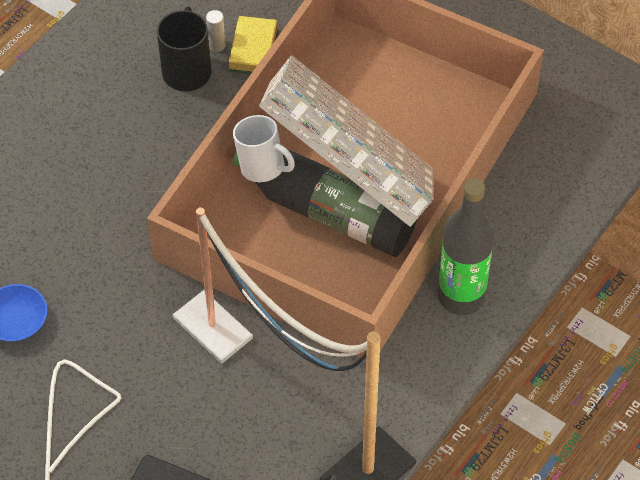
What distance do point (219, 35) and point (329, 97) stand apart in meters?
0.351

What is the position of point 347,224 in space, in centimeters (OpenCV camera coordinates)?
(4.4, -2.5, 283.5)

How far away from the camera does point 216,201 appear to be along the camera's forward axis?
2.931 m

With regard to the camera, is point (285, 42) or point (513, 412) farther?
point (513, 412)

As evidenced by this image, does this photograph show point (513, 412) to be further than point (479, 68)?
Yes

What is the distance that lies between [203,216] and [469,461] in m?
1.044

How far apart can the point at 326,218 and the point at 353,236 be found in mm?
52

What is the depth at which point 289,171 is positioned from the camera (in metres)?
2.813

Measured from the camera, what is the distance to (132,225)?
9.547 ft

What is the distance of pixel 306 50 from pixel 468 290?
58.7cm

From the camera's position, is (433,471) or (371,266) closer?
(371,266)

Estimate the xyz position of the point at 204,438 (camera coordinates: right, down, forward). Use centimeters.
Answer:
(-17.5, 30.0, 269.9)

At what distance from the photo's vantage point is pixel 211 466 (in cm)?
267.4

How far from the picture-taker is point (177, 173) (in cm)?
296.6

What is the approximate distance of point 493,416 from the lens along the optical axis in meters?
3.408

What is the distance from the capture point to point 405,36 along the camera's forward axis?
309.3cm

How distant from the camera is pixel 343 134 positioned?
2.695m

